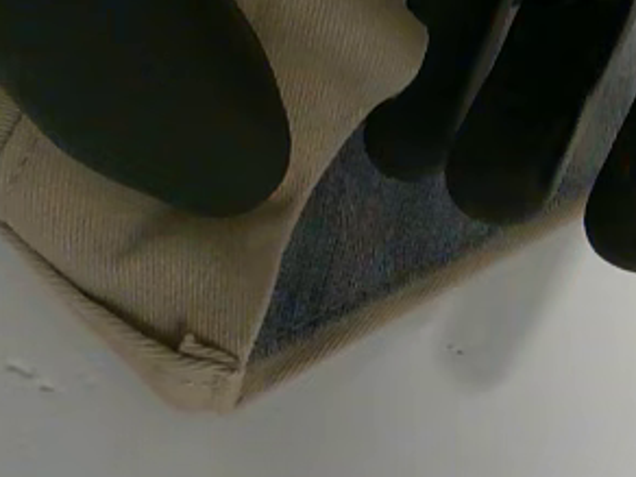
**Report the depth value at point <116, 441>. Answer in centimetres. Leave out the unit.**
12.5

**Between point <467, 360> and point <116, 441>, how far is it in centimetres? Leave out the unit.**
5.9

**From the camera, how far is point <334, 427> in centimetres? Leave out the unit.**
13.5

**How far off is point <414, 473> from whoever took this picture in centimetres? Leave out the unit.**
13.7

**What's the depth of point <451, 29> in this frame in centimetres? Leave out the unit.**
13.1

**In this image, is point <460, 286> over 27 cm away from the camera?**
Nope.

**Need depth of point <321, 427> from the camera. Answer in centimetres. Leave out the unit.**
13.5

